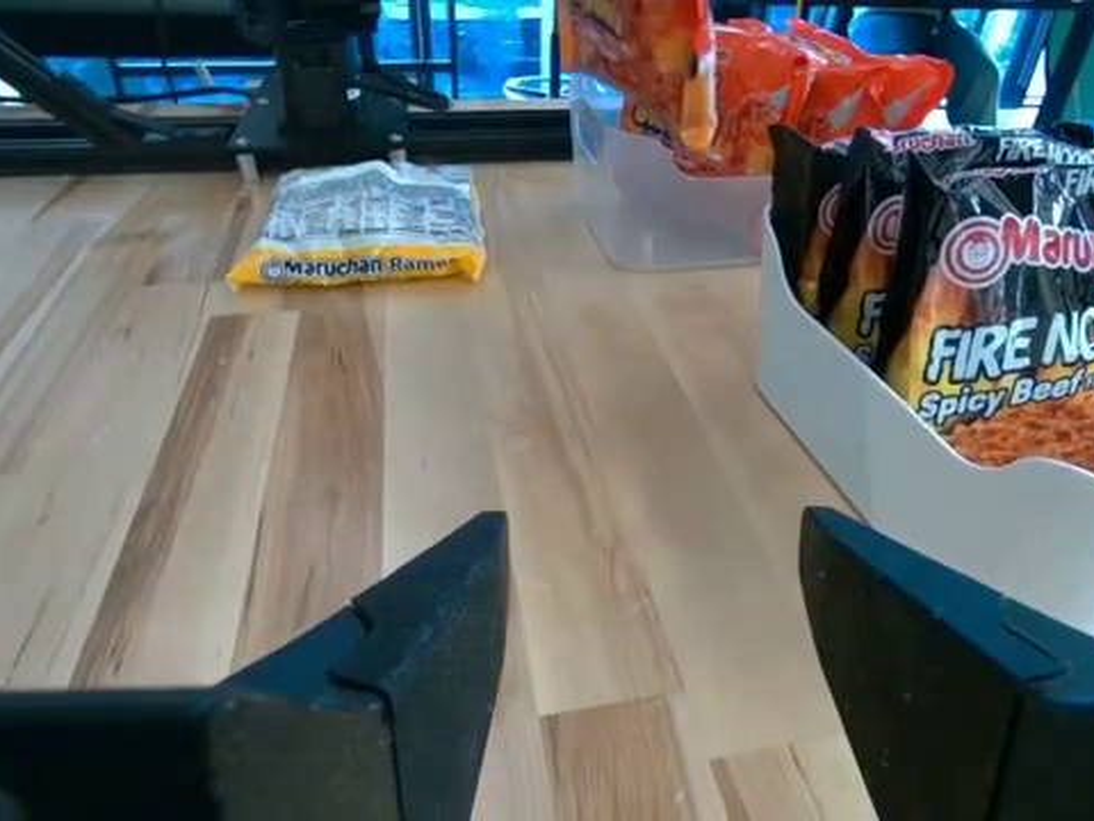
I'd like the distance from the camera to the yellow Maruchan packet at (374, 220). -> around 0.412 m
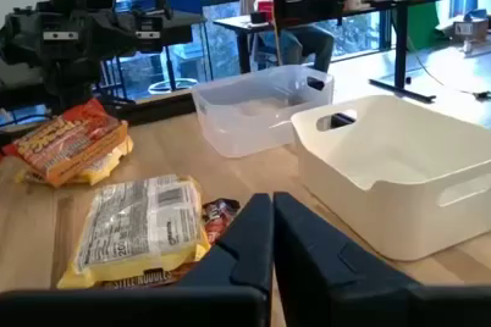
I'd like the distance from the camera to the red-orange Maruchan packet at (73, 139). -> around 0.533 m
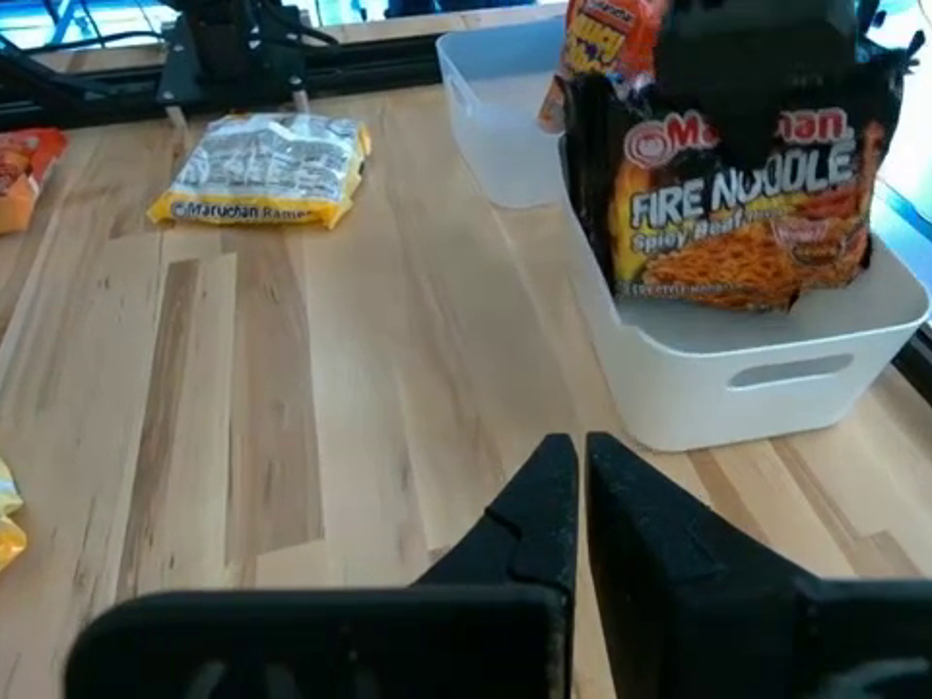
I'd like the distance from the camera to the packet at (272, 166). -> around 0.445 m
